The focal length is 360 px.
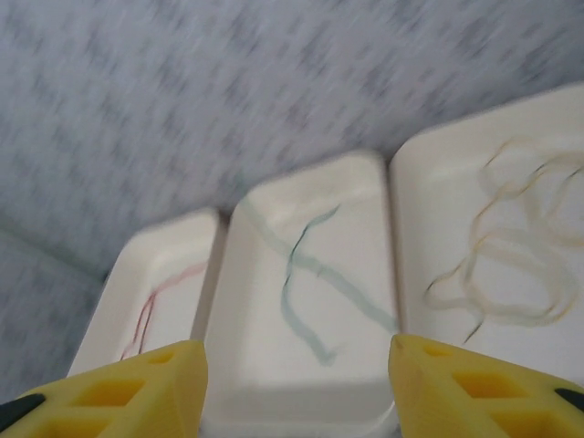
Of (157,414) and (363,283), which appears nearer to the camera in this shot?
(157,414)

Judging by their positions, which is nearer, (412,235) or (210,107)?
(412,235)

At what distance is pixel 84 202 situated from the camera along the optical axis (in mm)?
673

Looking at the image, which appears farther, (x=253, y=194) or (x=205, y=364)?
(x=253, y=194)

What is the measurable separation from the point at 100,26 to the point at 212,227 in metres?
0.34

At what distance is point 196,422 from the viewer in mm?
87

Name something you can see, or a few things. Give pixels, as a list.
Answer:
- green cable [315, 267]

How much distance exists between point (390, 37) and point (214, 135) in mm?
274

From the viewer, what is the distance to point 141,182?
0.62 m

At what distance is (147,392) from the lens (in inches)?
2.58

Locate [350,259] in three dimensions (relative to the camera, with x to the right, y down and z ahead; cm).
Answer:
(8.3, 5.8, 51.3)

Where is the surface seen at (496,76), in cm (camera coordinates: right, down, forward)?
(25.3, -17.8, 43.9)

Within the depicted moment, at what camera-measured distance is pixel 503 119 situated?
444 mm

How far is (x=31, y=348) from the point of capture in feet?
2.38

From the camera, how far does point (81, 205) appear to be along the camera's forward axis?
0.68 meters

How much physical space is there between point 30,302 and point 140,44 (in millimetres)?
623

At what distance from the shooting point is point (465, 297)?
0.40 meters

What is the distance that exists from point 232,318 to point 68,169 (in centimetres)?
38.7
